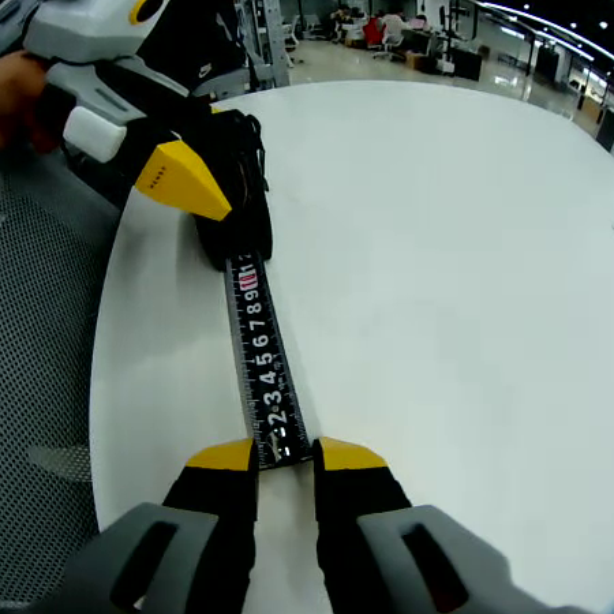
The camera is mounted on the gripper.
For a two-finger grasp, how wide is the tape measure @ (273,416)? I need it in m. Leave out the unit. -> 0.024
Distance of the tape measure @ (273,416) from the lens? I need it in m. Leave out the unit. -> 0.120
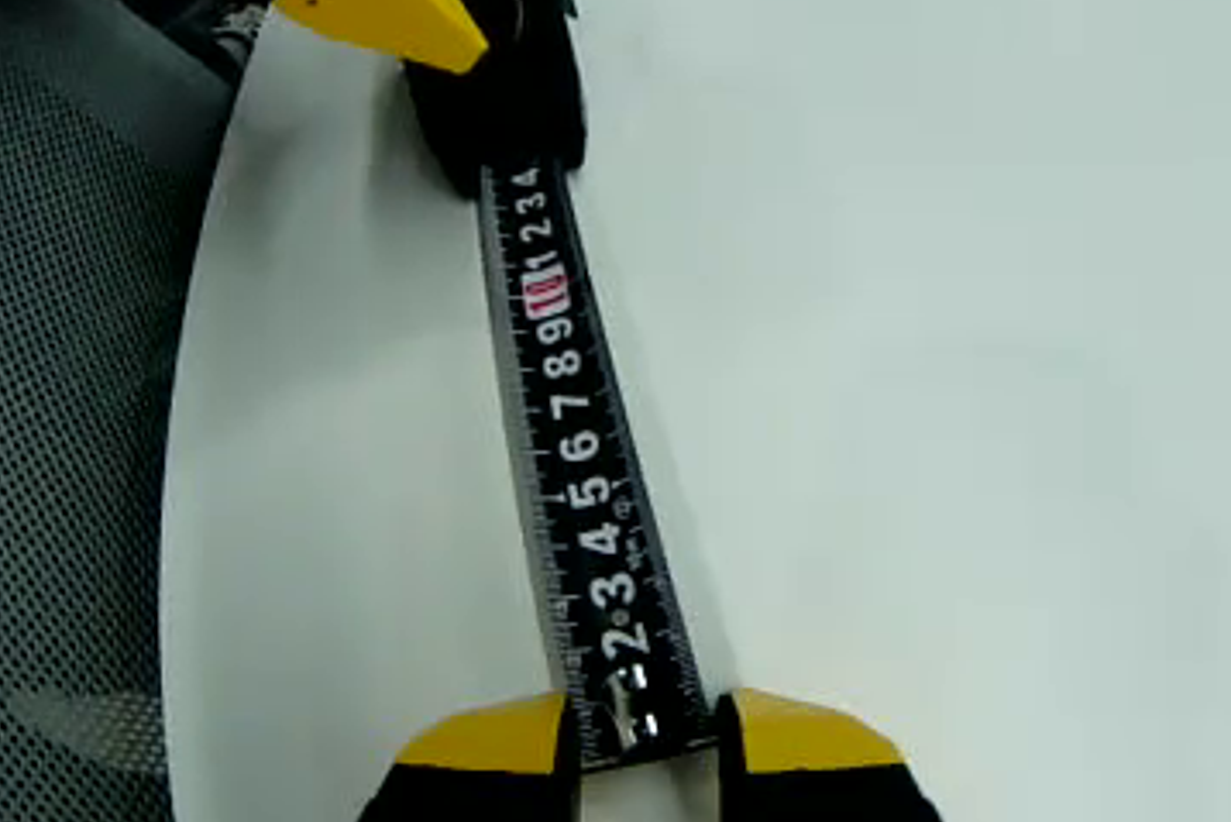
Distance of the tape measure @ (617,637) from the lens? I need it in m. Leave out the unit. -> 0.121
